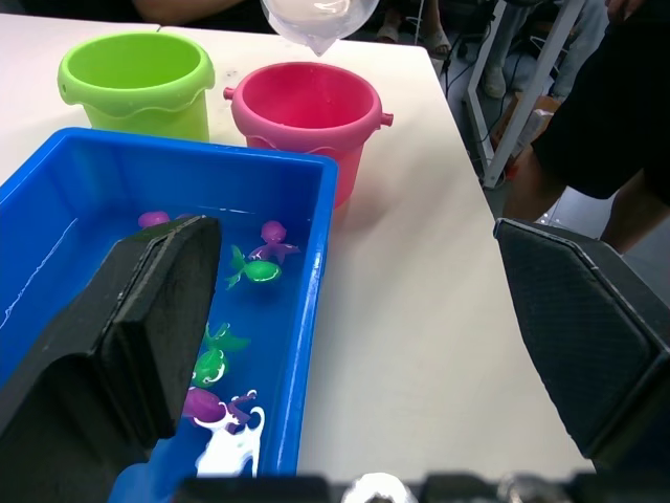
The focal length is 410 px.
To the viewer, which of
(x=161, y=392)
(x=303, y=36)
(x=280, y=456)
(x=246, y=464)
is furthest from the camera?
(x=303, y=36)

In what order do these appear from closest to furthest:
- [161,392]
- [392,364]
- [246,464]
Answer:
[161,392] < [246,464] < [392,364]

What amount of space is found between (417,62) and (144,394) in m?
0.63

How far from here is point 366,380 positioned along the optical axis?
9.89 inches

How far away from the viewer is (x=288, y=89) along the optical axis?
0.35 meters

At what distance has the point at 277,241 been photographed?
0.995 feet

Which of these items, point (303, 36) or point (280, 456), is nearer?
point (280, 456)

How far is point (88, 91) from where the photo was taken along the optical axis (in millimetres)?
283

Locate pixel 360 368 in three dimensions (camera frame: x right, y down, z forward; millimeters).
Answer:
(15, 73, 255)

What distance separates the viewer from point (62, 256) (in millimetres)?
271

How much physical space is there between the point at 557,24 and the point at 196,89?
1180 mm

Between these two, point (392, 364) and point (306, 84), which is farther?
point (306, 84)

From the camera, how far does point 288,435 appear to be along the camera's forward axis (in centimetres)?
15.9

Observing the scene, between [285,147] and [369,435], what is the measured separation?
190 millimetres

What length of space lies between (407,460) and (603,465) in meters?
0.18

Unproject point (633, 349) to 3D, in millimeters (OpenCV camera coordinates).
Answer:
(43, 14, 59)

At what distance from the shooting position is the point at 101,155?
0.28 m

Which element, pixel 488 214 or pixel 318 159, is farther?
pixel 488 214

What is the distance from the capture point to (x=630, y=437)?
0.06 metres

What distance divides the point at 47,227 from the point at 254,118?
0.495ft

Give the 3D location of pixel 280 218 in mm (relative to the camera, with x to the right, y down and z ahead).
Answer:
(-43, -24, 313)

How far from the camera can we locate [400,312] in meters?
0.29

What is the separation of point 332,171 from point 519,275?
0.20 m
